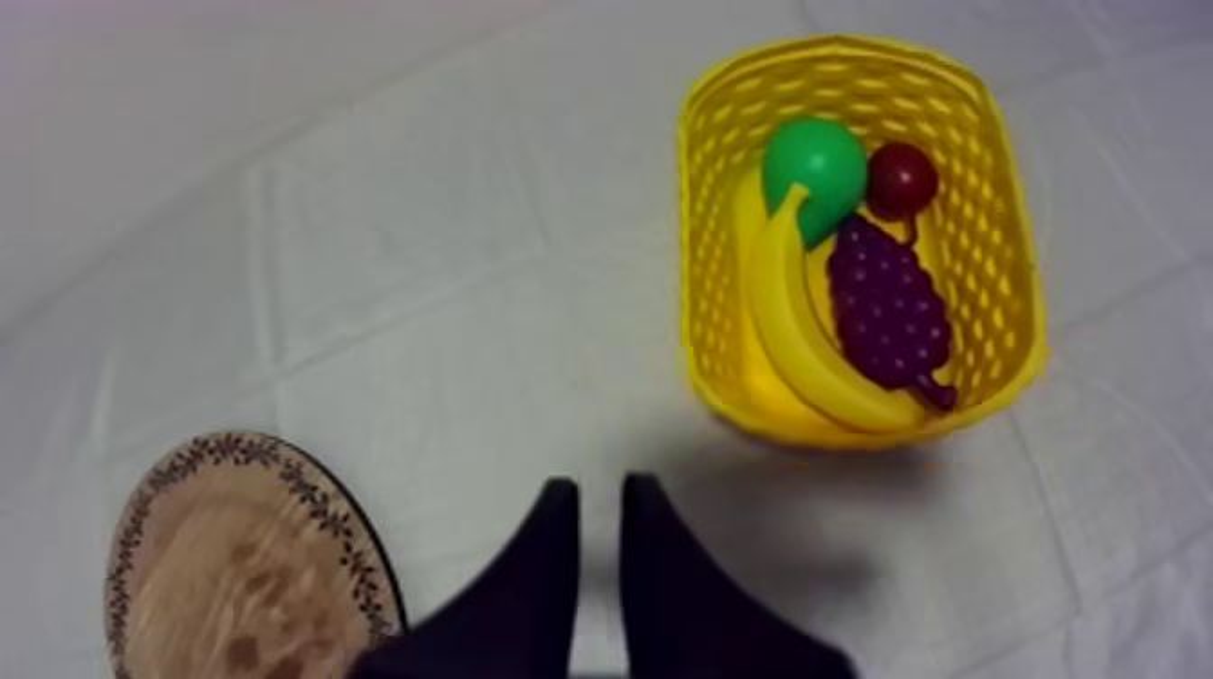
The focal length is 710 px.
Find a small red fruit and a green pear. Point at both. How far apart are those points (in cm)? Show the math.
Small red fruit: at (901, 179), depth ≈ 39.2 cm
Green pear: at (816, 168), depth ≈ 38.7 cm
Gap across the image ≈ 5.6 cm
Depth gap = 39.2 − 38.7 = 0.5 cm
Distance = √(gap across the image² + depth gap²) = √(5.6² + 0.5²) = 5.6 cm
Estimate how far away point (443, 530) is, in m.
0.418
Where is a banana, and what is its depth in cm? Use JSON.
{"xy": [796, 315], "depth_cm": 38.4}
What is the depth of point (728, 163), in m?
0.418
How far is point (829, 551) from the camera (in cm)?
37.5
